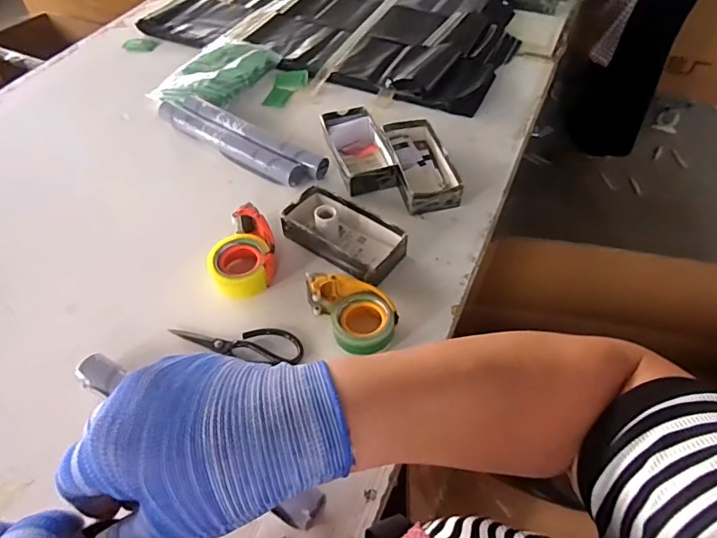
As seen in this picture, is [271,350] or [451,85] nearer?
[271,350]

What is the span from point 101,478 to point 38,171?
106.5 centimetres

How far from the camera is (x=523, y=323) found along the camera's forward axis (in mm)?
1672

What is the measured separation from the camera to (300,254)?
3.047ft

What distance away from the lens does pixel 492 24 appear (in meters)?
1.444

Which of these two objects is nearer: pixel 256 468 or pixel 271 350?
pixel 256 468

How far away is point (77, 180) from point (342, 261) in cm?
62.1

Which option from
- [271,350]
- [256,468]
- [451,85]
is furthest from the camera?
[451,85]

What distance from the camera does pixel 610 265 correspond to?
1526mm

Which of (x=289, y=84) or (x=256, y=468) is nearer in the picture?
(x=256, y=468)

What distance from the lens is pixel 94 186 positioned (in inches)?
42.06

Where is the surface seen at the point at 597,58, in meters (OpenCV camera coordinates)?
(1.018, -0.897, 2.129)

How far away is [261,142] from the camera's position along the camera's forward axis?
1.062m

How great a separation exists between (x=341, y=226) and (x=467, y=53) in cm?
71.2

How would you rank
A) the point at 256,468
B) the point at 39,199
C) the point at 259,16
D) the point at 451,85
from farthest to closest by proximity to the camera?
the point at 259,16 > the point at 451,85 > the point at 39,199 > the point at 256,468

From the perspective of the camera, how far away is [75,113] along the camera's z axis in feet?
3.962

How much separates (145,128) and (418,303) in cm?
75.4

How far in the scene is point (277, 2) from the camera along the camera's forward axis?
1523mm

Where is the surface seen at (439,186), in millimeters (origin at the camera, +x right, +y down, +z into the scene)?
(164, -168, 1022)

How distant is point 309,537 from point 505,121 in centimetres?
97.8

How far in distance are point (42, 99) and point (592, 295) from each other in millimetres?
1622

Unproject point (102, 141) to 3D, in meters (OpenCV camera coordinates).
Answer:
(-0.572, -0.285, 1.138)

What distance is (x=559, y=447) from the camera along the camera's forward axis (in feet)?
0.995
